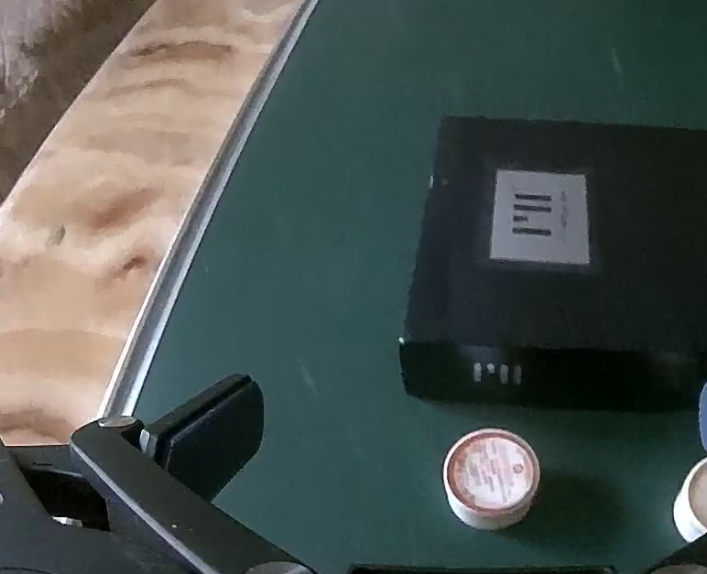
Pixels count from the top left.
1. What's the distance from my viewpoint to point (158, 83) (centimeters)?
58 cm
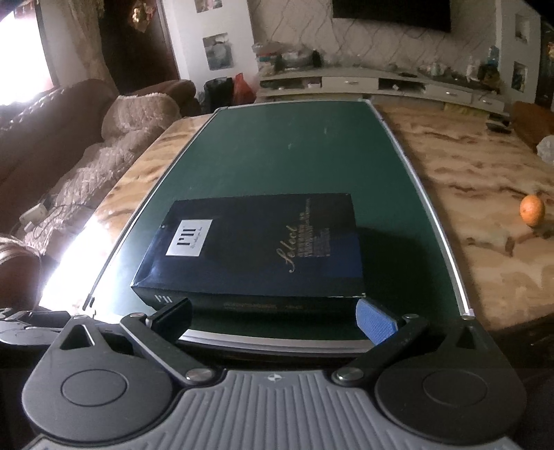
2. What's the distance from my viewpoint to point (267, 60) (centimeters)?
171 cm
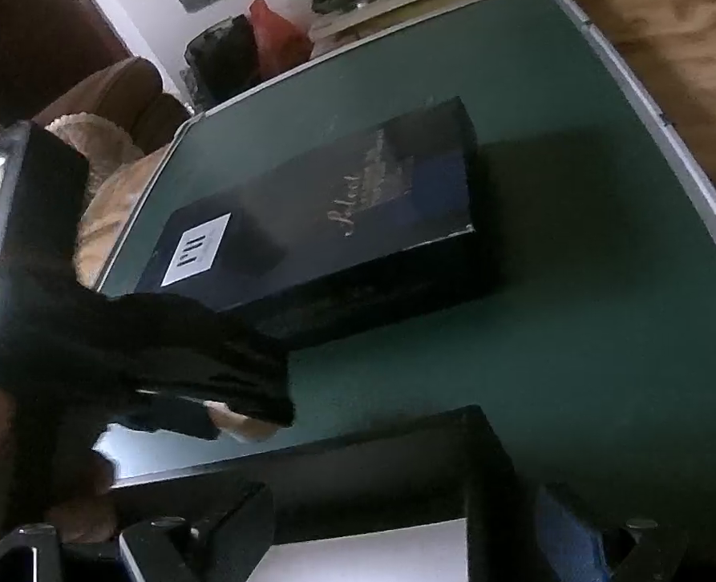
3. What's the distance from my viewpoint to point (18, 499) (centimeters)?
17 cm
